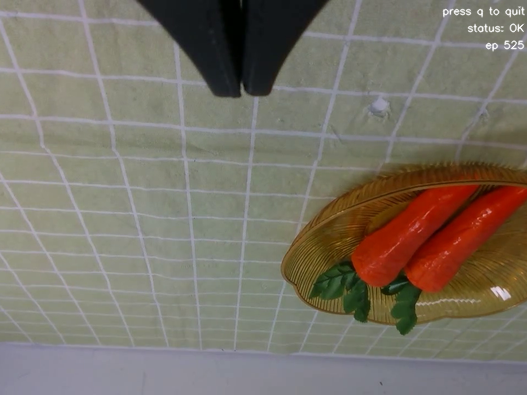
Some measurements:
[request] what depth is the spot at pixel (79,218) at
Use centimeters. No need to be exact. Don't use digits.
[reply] forty-five centimetres
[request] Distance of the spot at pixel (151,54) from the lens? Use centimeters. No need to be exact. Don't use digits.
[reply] thirty centimetres
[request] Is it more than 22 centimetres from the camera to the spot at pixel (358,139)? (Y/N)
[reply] Y
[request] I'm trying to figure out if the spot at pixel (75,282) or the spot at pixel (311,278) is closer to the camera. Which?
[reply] the spot at pixel (311,278)
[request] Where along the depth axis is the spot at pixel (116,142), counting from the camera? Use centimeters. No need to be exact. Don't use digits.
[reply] thirty-six centimetres
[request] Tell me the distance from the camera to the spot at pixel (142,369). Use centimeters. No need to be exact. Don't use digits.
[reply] seventy-four centimetres
